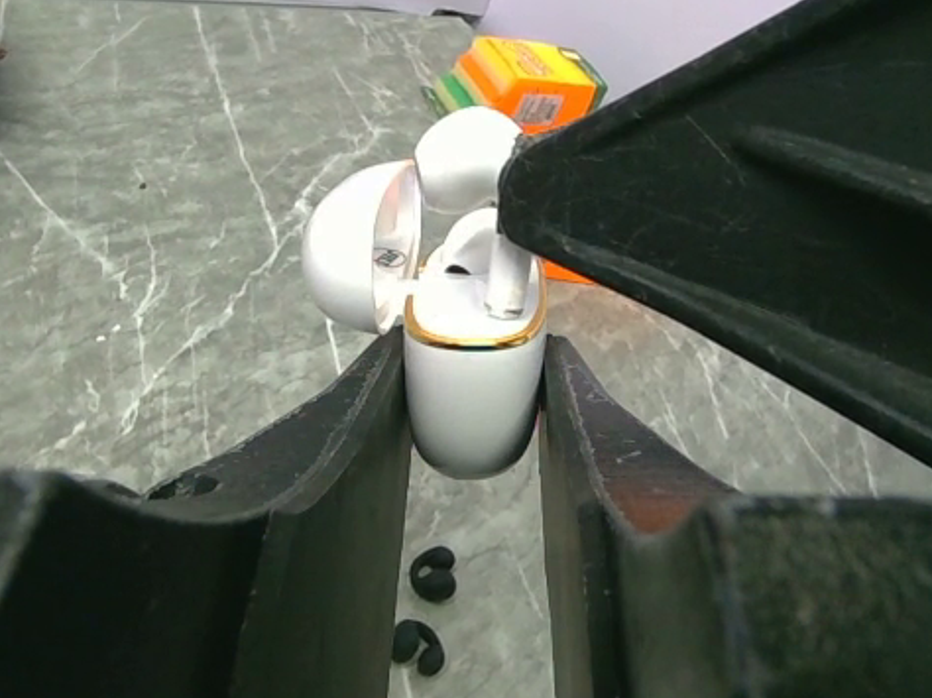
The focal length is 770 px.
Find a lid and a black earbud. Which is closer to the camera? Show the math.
Lid: pixel (360, 242), depth ~ 13.7 cm
Black earbud: pixel (433, 584), depth ~ 36.7 cm
Compare the depths: 13.7 < 36.7
Closer to the camera: lid
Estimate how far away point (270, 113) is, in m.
0.61
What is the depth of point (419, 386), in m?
0.12
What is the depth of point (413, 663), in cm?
34.3
